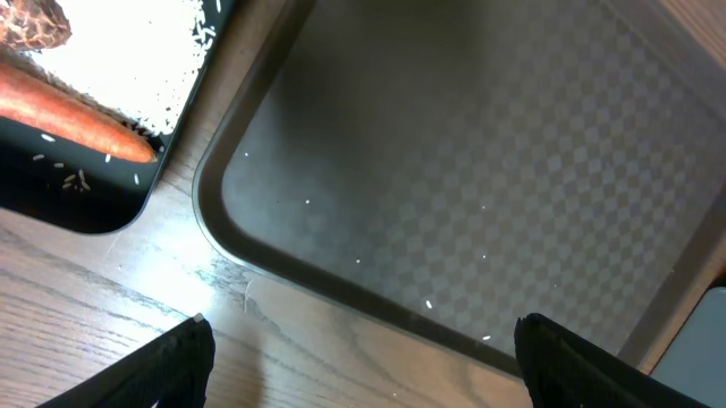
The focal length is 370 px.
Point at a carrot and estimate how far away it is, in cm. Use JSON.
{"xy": [36, 105], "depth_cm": 18.1}
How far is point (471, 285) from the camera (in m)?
0.29
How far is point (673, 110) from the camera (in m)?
0.30
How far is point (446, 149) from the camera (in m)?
0.26
